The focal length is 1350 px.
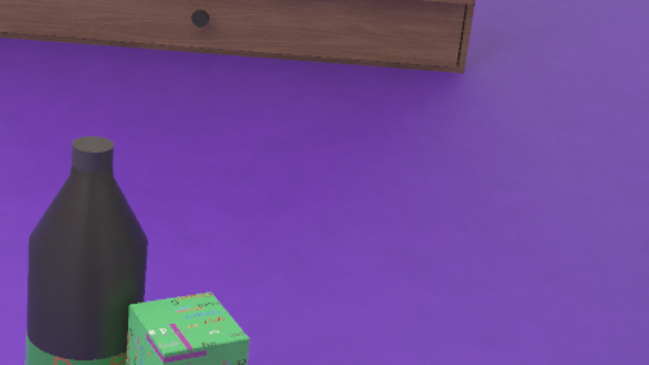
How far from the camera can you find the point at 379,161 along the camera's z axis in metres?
1.815

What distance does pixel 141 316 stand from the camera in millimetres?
991

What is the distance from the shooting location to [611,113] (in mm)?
2083

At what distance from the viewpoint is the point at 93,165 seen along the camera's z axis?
97.8 cm

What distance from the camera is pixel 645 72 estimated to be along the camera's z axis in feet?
7.515

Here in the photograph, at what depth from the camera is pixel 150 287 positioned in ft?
4.715

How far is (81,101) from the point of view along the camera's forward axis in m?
1.899
